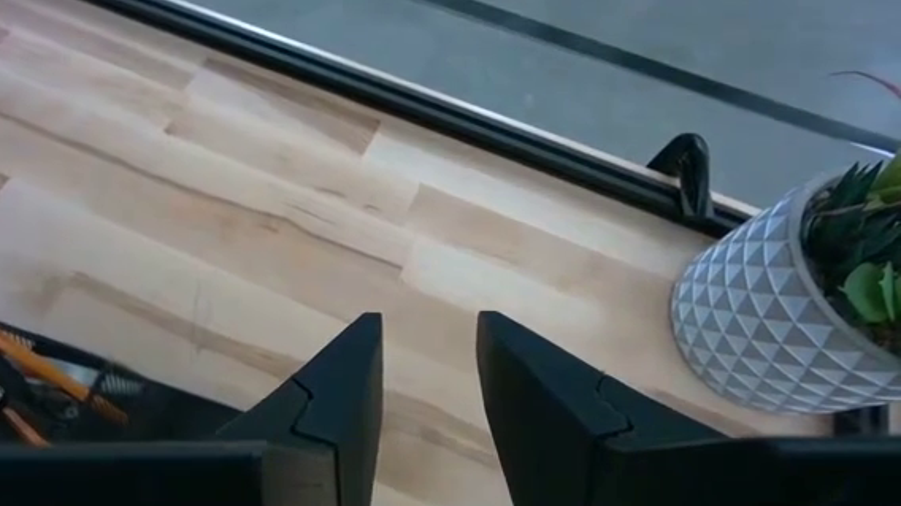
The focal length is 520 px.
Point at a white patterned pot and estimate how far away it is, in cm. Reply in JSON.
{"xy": [771, 348], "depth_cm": 30.0}
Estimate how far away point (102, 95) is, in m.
0.448
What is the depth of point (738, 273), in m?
0.316
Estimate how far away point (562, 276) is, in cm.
40.2
